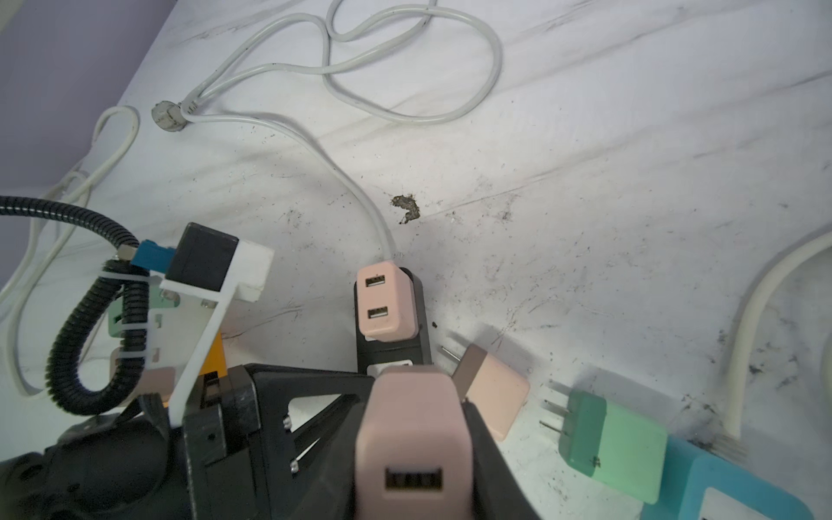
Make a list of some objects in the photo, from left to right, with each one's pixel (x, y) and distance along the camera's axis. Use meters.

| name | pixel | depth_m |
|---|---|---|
| blue plastic object | [149, 255] | 0.148 |
| black power strip | [417, 349] | 0.202 |
| green usb charger | [617, 447] | 0.165 |
| blue plastic object | [691, 474] | 0.152 |
| white power cord | [743, 345] | 0.180 |

